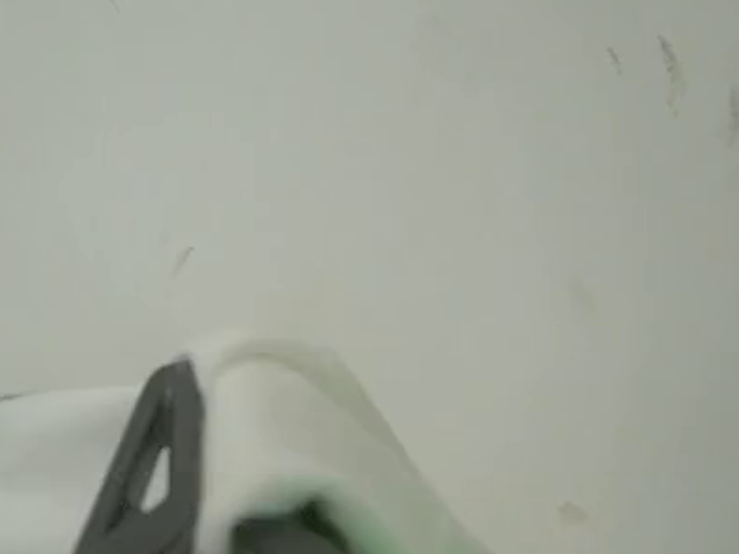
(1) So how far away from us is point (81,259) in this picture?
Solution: 36.3 cm
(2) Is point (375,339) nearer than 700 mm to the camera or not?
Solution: Yes
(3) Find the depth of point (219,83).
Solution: 30.8 cm
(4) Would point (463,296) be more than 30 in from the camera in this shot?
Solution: No
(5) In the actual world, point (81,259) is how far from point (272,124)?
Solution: 10.8 cm
